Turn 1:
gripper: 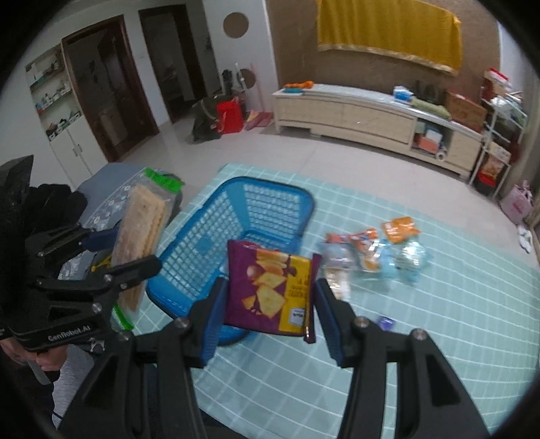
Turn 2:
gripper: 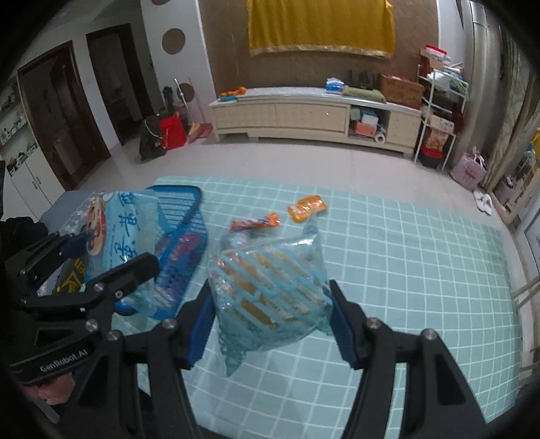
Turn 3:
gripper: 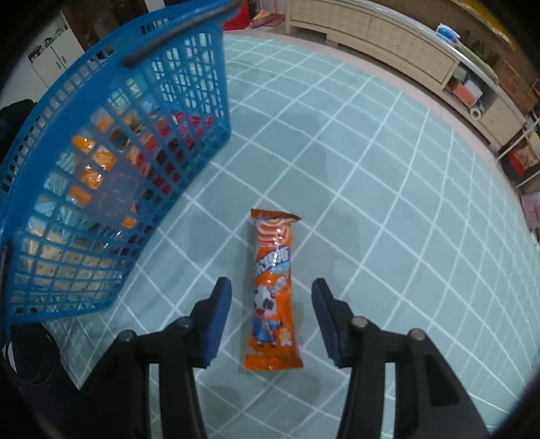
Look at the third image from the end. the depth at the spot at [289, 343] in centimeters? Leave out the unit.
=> 29
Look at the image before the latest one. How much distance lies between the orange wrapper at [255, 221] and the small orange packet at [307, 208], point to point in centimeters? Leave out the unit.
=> 13
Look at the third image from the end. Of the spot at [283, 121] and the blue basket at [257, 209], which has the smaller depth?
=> blue basket at [257, 209]
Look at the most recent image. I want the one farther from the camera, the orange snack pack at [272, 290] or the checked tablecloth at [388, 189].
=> checked tablecloth
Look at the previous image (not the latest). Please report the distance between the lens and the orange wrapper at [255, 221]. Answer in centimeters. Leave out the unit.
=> 43
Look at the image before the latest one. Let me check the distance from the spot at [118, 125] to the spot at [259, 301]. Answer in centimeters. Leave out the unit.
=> 430
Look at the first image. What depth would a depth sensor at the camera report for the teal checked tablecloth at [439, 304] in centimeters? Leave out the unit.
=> 28
